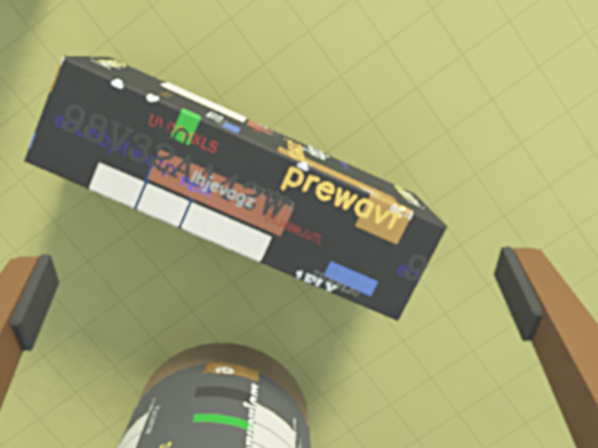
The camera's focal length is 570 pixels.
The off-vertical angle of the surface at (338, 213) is 90 deg.
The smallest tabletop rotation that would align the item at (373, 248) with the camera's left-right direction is 25 deg.
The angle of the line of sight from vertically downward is 16 deg.
